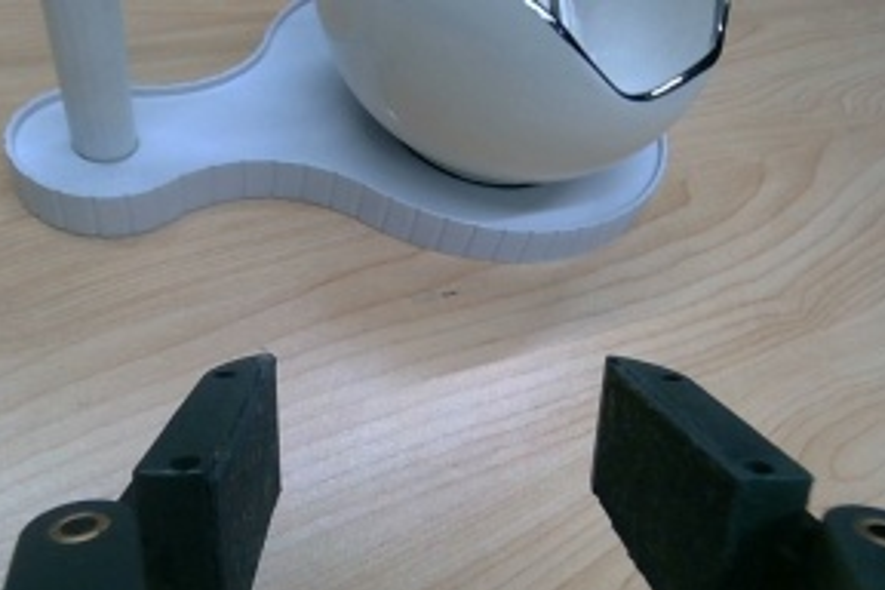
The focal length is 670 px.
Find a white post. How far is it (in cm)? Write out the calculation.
Position in the image: (87, 32)
Opposite edges: (59, 83), (126, 75)
Size in the image = sqrt((126 - 59)**2 + (83 - 75)**2) = 67 px
True size ~ 1.9 cm
Depth = focal length * true size / size in the image = 670 * 1.9 / 67 = 19.0 cm
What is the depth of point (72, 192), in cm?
19.7
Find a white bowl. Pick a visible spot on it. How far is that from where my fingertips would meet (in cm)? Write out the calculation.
Where the fingertips would meet: pixel (432, 413), depth ~ 11.4 cm
White bowl: pixel (527, 87), depth ~ 17.5 cm
Forward = object depth - fingertip depth = 17.5 - 11.4 = 6.1 cm
Right of the fingertips ~ 3.0 cm
Down from the fingertips ~ -8.2 cm
Total distance = sqrt(forward**2 + right**2 + down**2) = sqrt(6.1**2 + 3.0**2 + (-8.2)**2) = 10.7 cm
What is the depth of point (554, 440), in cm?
19.8
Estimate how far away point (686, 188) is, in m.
0.28
